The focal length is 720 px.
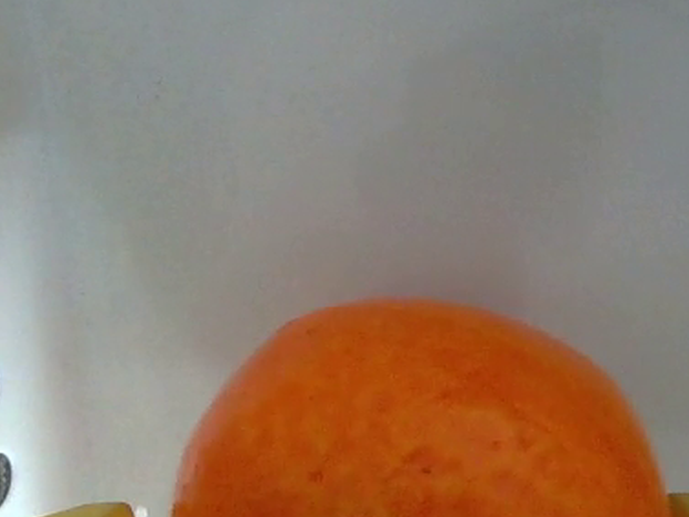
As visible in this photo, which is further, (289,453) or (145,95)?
(145,95)

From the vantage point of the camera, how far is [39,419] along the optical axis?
5.21 inches

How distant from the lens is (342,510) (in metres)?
0.073

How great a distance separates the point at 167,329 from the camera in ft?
0.402

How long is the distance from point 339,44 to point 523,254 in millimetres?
42

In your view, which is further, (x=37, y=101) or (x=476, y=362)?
(x=37, y=101)

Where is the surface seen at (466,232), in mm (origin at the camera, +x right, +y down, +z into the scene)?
(19, -4, 109)

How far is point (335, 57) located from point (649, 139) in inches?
1.88

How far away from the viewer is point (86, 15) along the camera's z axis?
0.115 metres

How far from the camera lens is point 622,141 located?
0.333 ft

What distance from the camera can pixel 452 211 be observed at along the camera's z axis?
0.109 metres

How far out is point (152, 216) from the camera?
0.119 m

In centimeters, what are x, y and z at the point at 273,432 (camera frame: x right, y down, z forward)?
(-0.7, 1.9, 7.7)

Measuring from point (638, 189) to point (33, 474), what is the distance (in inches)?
4.62

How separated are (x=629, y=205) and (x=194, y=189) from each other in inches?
2.66

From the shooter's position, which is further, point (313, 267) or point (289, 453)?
point (313, 267)

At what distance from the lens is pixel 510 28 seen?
0.332ft

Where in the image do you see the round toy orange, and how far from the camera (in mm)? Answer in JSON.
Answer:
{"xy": [424, 464], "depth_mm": 71}
